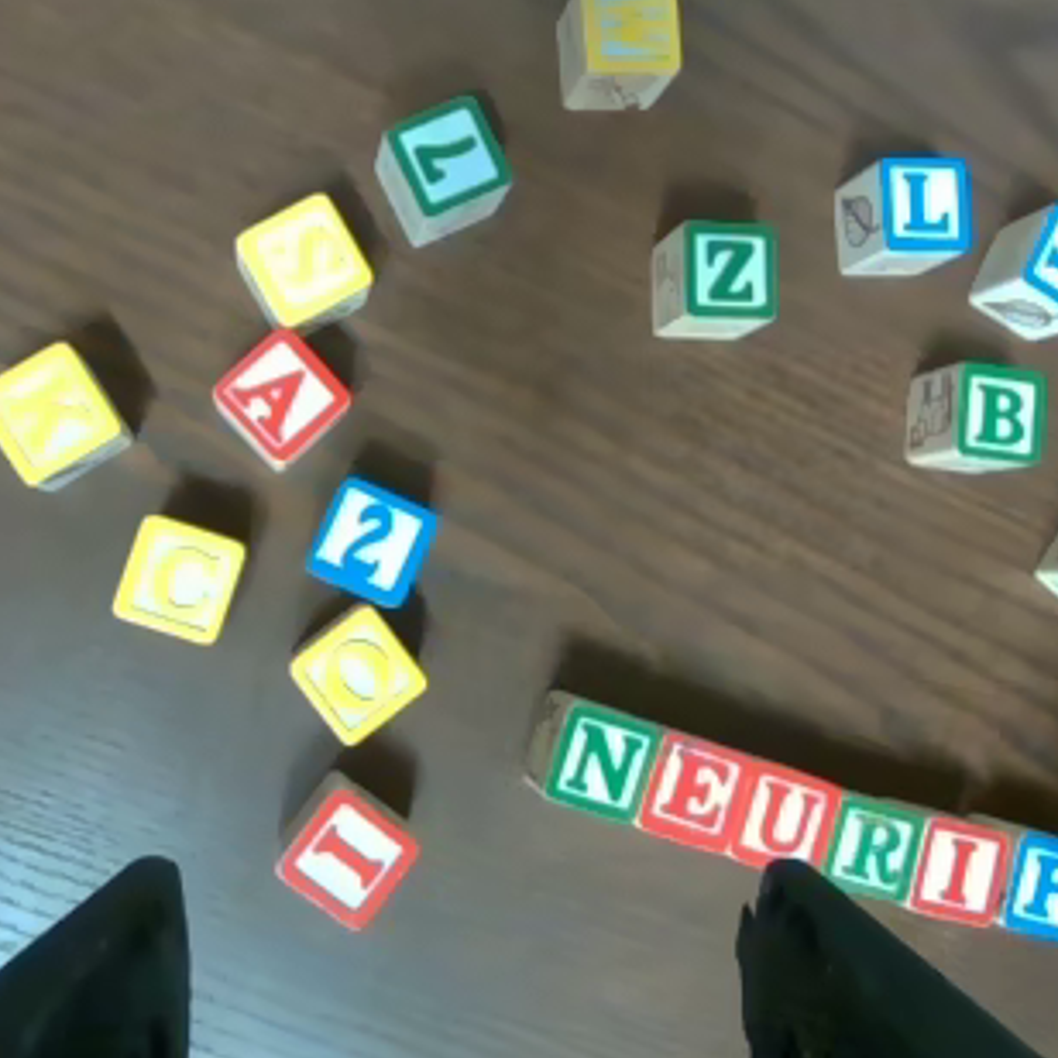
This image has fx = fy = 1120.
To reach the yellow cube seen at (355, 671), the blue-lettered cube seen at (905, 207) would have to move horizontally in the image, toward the left.
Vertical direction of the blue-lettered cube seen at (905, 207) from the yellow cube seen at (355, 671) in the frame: up
